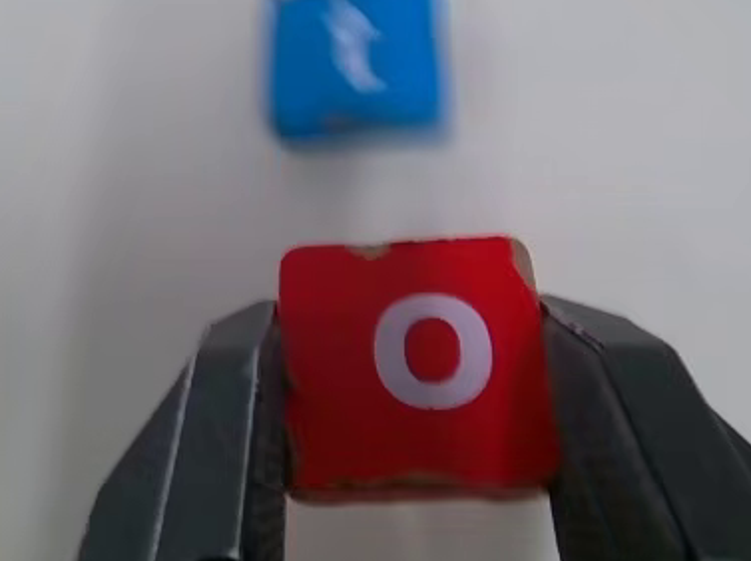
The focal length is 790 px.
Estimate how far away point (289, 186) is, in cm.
14.0
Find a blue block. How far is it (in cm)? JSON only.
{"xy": [353, 46], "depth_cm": 13.2}
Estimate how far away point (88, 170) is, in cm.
14.9
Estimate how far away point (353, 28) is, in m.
0.133
